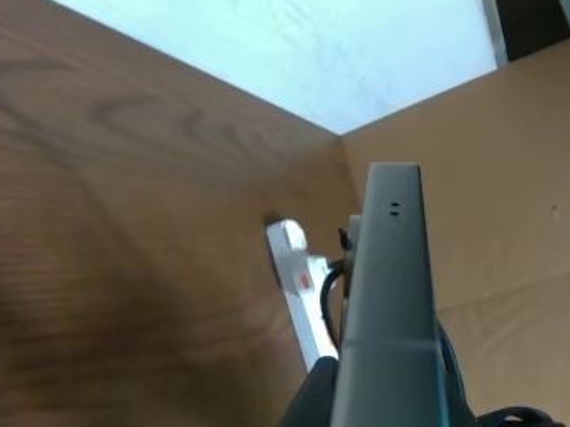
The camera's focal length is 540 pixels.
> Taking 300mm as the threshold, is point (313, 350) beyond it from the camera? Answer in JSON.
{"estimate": true}
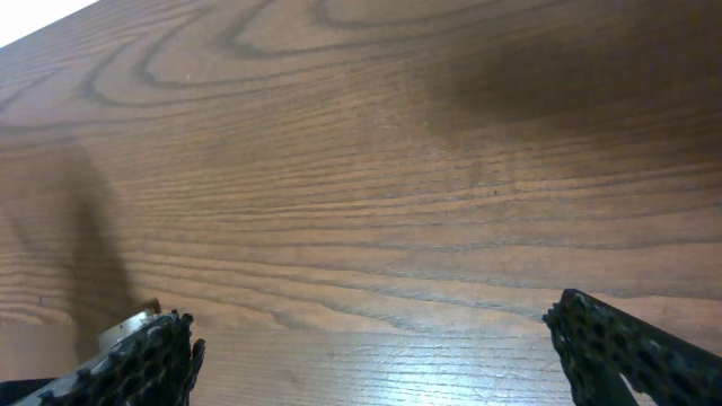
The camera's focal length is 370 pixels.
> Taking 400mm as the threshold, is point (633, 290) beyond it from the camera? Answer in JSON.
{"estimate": false}
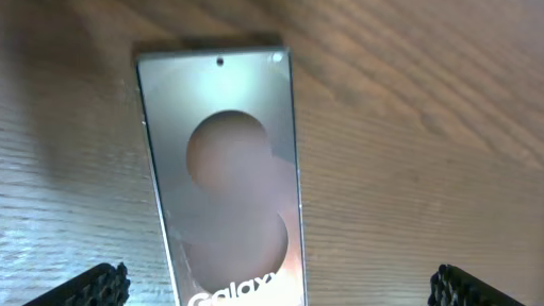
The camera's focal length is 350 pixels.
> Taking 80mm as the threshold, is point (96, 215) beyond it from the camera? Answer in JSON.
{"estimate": true}
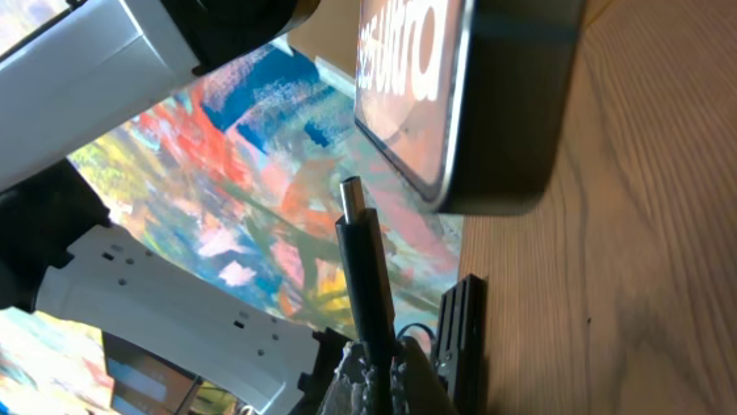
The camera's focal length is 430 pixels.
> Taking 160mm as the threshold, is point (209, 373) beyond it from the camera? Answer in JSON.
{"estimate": true}
